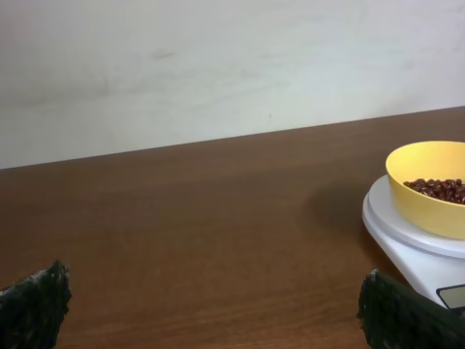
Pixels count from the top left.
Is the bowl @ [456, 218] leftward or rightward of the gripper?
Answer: right
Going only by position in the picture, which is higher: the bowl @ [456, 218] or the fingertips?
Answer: the bowl @ [456, 218]
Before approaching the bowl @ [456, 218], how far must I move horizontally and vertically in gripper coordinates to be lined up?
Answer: right 197 millimeters; down 73 millimeters
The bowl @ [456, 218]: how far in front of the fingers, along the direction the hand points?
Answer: 145 millimeters
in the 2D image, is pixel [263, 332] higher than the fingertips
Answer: no
